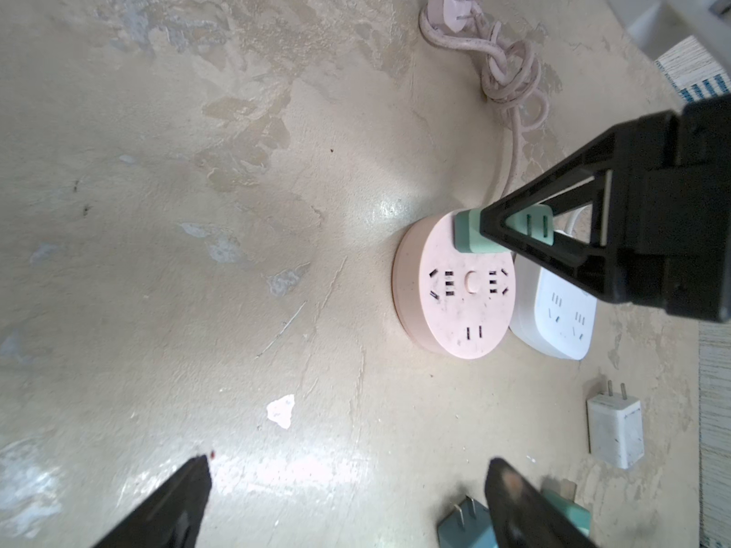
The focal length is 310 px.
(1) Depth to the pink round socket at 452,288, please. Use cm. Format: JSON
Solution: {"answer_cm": 20.9}
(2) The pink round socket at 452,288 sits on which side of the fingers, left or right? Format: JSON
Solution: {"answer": "right"}
